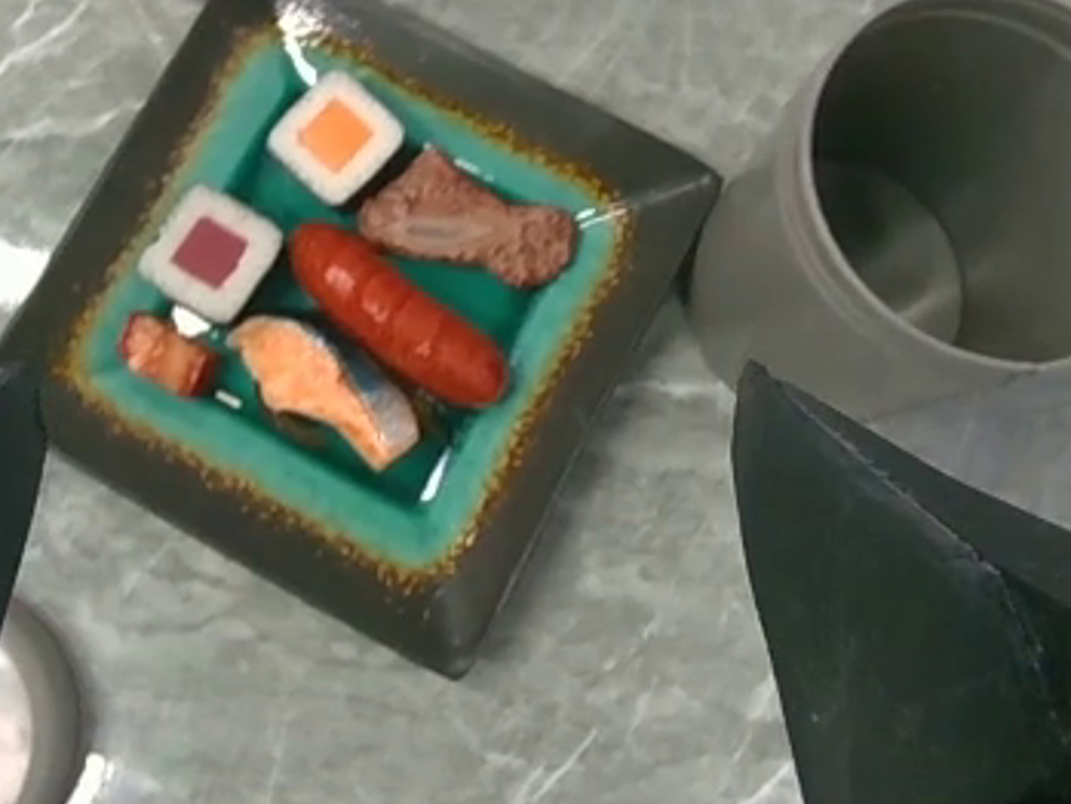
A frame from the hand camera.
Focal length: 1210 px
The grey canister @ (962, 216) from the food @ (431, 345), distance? 19.7 centimeters
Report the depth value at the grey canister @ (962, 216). 43.5 centimeters
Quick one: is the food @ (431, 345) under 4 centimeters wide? yes
